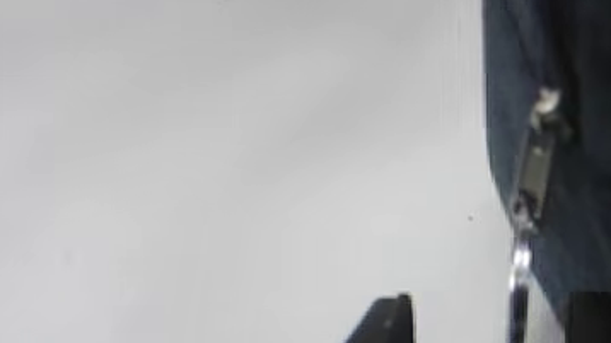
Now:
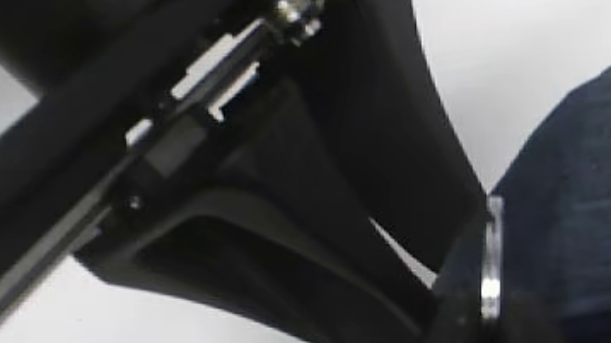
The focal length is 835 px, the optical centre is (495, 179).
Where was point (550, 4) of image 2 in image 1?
out of view
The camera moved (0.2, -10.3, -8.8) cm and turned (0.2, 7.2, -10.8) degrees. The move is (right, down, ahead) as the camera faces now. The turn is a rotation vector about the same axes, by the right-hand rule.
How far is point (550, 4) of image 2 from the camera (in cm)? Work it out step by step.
Same point in image 1: out of view, so can't triangulate
Depth ≈ 49.4 cm
